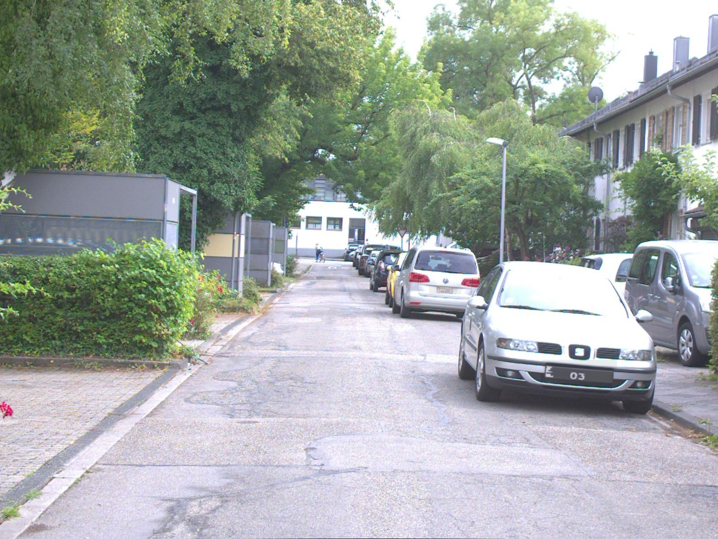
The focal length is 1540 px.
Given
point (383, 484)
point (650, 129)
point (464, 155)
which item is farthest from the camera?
point (464, 155)

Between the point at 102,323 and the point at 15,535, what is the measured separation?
10.4 m

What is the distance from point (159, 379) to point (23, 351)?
2.24 meters

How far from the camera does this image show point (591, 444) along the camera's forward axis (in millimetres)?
12428

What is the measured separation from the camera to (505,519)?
28.5ft

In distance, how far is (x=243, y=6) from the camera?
20.6 metres

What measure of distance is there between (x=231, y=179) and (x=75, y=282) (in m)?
15.4

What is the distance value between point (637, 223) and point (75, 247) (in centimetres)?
2642

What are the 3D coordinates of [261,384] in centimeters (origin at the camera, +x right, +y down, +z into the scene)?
(-106, 123, 1669)

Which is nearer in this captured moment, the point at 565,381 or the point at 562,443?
the point at 562,443

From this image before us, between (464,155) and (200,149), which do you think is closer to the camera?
(200,149)

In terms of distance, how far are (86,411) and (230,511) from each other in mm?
5163

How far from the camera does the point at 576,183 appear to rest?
150 feet

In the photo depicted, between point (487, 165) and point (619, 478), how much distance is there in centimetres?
4001

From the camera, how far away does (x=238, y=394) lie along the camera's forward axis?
15.5 meters

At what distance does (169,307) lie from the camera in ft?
60.2

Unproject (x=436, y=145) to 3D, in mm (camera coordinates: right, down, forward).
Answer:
(2556, -4049, 50726)

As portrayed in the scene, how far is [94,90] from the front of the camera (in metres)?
18.8

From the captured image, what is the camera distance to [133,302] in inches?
720

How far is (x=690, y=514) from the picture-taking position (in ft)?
30.7

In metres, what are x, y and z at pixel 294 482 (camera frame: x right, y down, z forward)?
(-0.42, 1.36, 9.91)

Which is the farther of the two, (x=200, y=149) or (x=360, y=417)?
(x=200, y=149)

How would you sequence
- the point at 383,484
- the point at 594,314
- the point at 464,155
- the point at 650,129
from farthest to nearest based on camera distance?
the point at 464,155 > the point at 650,129 > the point at 594,314 > the point at 383,484
